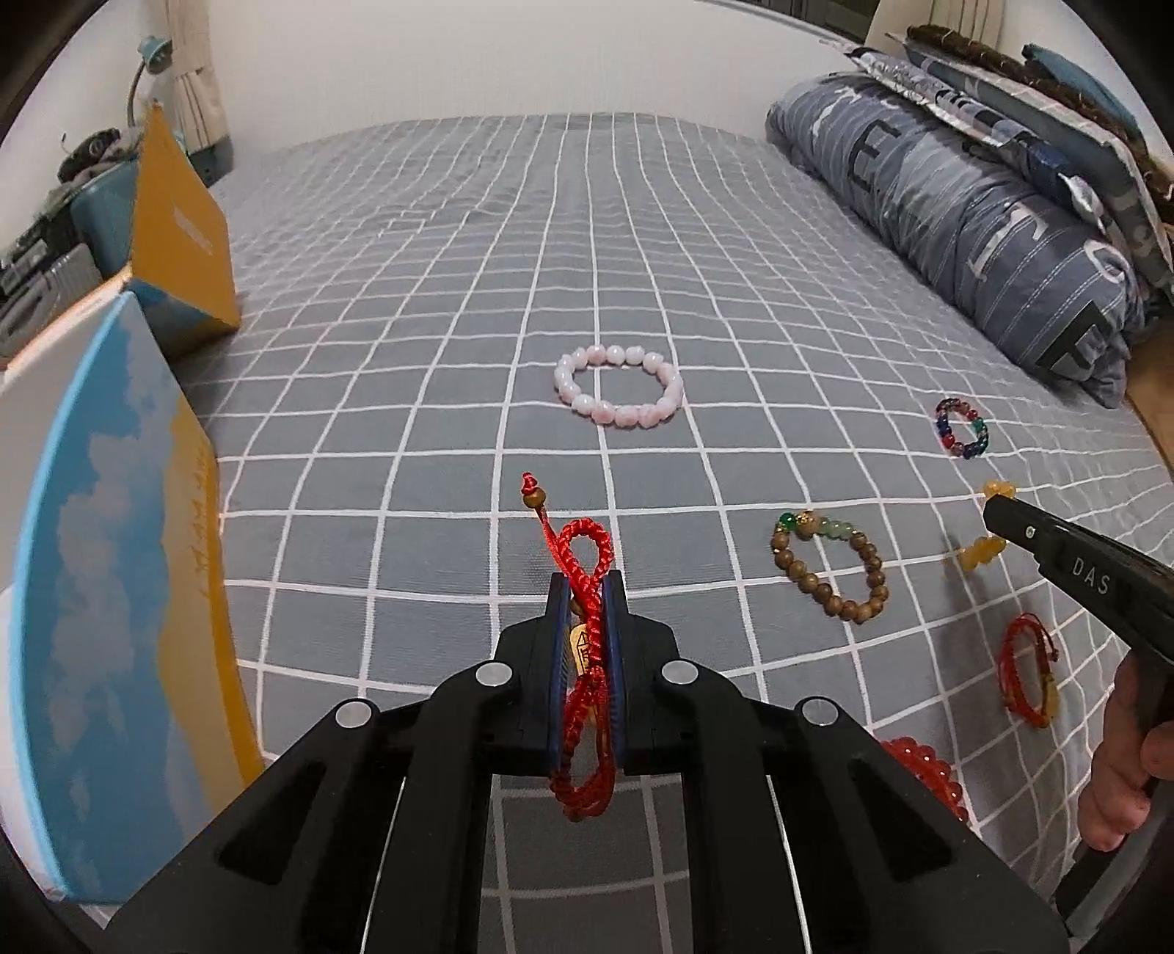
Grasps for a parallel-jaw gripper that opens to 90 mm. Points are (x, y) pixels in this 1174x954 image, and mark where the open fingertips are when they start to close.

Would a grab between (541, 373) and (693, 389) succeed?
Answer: Yes

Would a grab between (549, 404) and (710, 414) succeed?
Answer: No

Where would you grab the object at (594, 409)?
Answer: [[540, 377], [696, 400]]

